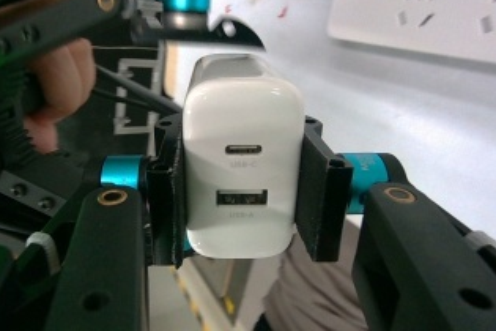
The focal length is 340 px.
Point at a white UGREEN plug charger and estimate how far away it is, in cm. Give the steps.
Pixel: (244, 115)
Edge pixels: (186, 156), (299, 156)
Apparent size = 299 − 186 = 113 px
Actual size ≈ 3.1 cm
Depth = focal length × actual size ÷ apparent size = 340 × 3.1 ÷ 113 = 9.3 cm
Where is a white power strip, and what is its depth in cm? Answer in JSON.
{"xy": [436, 3], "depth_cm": 17.8}
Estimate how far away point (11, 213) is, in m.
0.128
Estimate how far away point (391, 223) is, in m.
0.064
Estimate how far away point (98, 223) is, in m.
0.065
